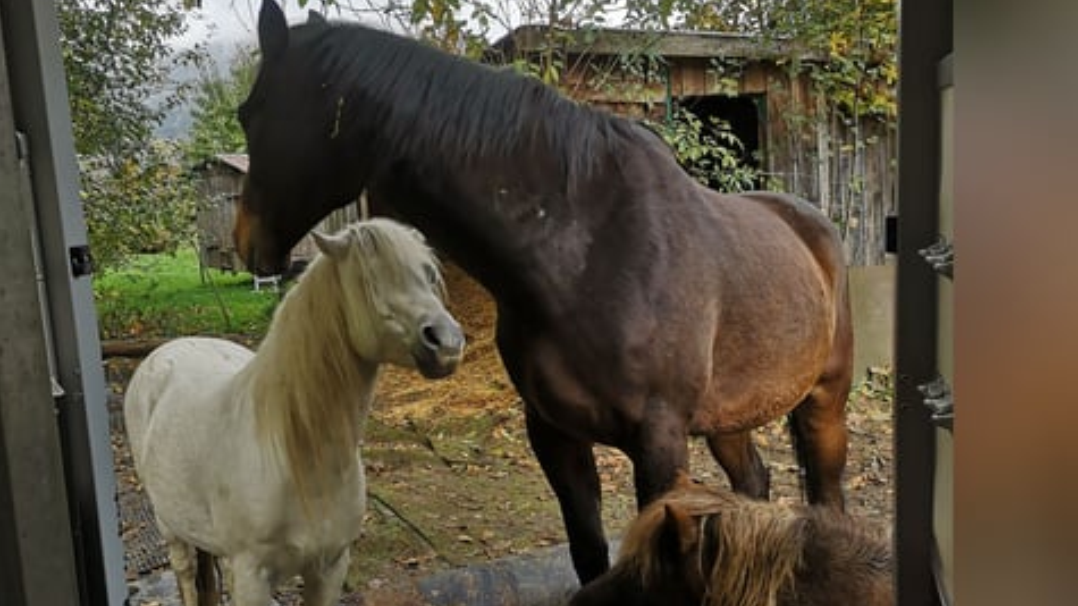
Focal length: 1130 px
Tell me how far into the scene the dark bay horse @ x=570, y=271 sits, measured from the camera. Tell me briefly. The depth of the dark bay horse @ x=570, y=271 is 8.8ft.
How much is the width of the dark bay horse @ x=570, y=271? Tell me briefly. The span of the dark bay horse @ x=570, y=271 from edge to edge is 2.1ft.
